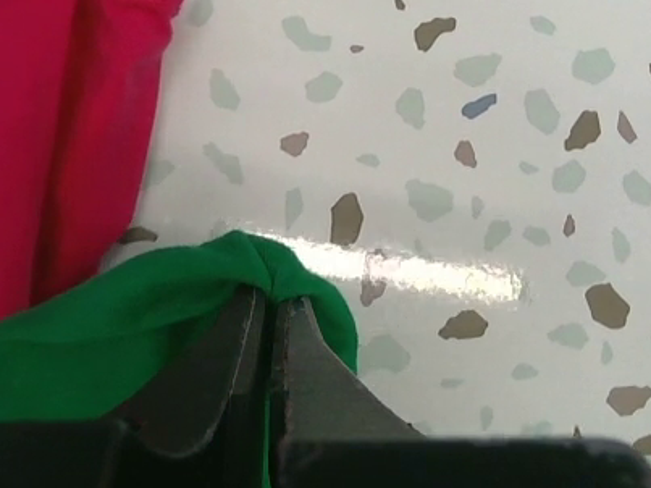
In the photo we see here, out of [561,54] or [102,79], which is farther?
[561,54]

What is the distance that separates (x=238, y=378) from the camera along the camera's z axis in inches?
3.57

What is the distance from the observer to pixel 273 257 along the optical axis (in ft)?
0.481

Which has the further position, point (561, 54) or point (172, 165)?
point (561, 54)

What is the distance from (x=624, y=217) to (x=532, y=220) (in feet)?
0.135

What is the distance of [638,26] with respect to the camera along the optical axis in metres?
0.258

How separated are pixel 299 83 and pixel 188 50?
0.042 metres

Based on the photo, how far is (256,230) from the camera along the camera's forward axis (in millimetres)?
225

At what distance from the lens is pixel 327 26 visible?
9.05 inches

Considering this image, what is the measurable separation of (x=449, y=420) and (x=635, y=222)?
4.36 inches

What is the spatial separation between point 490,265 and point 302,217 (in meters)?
0.075

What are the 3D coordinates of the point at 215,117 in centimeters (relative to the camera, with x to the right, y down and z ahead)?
(-3.9, -4.5, 22.2)

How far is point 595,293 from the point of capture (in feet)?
0.835

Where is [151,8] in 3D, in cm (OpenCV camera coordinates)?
(-5.4, -7.3, 18.8)

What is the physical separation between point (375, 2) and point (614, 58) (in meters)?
0.104

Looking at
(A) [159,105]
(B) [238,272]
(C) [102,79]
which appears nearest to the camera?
(B) [238,272]

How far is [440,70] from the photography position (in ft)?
0.786

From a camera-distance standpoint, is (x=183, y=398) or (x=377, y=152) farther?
(x=377, y=152)

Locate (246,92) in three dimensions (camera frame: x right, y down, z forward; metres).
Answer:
(-0.029, -0.055, 0.224)

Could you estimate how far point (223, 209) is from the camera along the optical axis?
223 mm

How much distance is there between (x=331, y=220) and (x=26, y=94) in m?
0.110

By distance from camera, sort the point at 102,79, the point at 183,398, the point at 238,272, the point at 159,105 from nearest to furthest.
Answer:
the point at 183,398
the point at 238,272
the point at 102,79
the point at 159,105

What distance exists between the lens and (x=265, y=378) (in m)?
0.097
